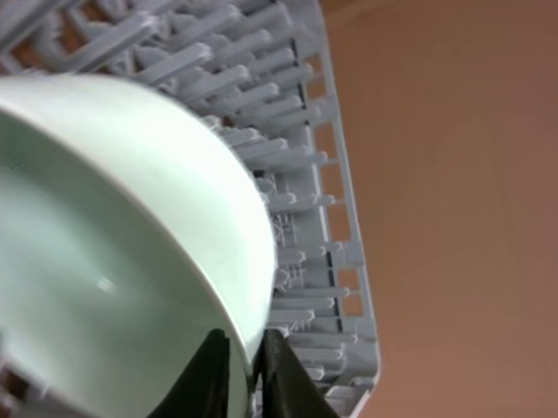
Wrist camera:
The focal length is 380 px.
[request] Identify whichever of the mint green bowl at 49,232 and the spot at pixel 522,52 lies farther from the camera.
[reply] the spot at pixel 522,52
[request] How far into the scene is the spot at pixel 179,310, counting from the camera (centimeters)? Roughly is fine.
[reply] 13 centimeters
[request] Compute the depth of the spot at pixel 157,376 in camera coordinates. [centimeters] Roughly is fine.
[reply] 13 centimeters
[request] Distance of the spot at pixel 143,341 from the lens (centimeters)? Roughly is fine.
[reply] 13 centimeters
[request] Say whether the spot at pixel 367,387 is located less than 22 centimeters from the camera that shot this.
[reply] no
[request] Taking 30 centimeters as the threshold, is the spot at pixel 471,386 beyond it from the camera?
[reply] yes
